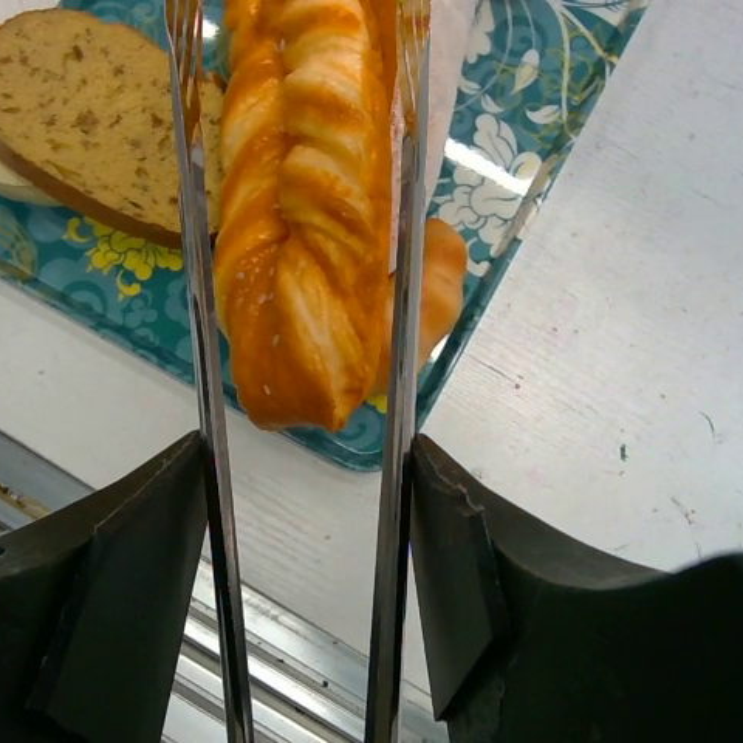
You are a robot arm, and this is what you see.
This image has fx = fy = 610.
[request] How far does the tray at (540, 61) lie from the point of view of this shot?
A. 64.9 centimeters
B. 14.9 centimeters
C. 7.1 centimeters
D. 31.1 centimeters
[reply] D.
[request] What's the distance from my viewpoint to the bread at (70, 85)?
A. 39.4 centimeters
B. 62.0 centimeters
C. 25.0 centimeters
[reply] C.
[request] is the bread at (70, 85) on the gripper's right side
A. Yes
B. No
[reply] B.
[request] Lateral shift needed to align the end effector with the tray?
A. 11.2 centimeters to the left
B. 11.2 centimeters to the right
[reply] B.
